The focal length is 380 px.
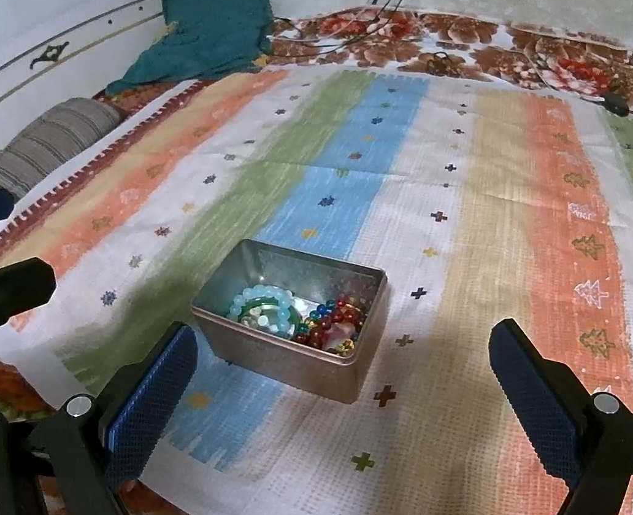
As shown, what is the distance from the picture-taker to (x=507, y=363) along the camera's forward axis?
3.82 inches

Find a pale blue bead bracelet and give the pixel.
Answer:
[258,306]

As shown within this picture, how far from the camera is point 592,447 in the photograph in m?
0.057

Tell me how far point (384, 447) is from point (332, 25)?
1.101m

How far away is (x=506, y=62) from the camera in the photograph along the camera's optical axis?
73.7cm

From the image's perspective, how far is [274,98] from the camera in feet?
2.381

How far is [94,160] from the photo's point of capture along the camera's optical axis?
0.665 metres

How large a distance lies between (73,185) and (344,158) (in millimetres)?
513

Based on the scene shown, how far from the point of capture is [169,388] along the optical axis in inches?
3.72

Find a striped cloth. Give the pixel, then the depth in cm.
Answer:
(522, 192), 43.7 cm

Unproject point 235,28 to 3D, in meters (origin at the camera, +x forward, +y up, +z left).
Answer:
(0.941, 0.660, 0.251)

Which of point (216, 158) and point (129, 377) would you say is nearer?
point (129, 377)

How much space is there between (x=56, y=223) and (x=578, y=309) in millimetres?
729

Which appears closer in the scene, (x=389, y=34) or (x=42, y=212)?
(x=42, y=212)

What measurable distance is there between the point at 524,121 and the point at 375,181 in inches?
13.22

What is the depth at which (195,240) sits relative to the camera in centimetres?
44.9

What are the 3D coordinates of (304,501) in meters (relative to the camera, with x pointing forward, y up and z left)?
(0.217, -0.165, 0.012)

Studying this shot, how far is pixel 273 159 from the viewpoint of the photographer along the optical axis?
1.846ft

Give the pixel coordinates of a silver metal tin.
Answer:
(283, 364)

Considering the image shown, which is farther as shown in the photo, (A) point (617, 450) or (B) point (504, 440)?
(B) point (504, 440)
